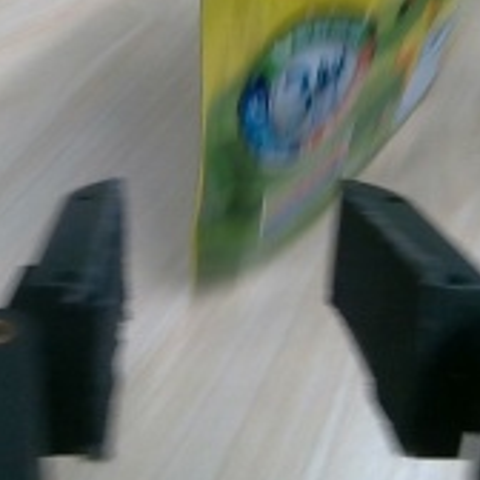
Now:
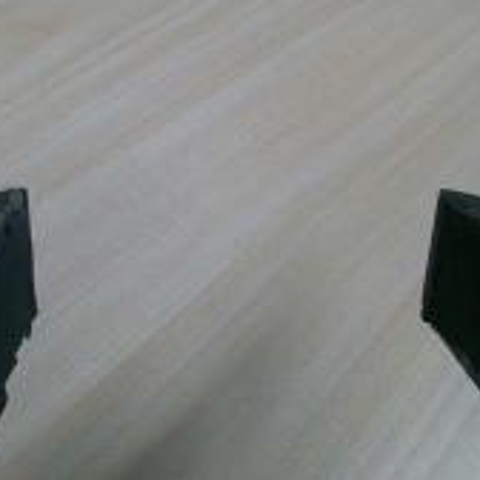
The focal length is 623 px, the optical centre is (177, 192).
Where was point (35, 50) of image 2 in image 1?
out of view
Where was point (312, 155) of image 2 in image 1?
hidden
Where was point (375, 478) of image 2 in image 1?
out of view
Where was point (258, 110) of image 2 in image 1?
hidden
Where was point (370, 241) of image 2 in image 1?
out of view
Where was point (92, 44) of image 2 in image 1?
out of view
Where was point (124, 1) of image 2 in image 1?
out of view
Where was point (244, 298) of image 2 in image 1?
out of view
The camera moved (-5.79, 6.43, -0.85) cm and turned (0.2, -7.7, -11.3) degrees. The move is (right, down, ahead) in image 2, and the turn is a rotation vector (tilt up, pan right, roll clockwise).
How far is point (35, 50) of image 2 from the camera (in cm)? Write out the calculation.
In image 1: out of view, so can't triangulate
Estimated depth ≈ 19.4 cm
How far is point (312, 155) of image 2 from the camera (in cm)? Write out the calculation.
In image 1: hidden, so can't triangulate
Estimated depth ≈ 19.3 cm
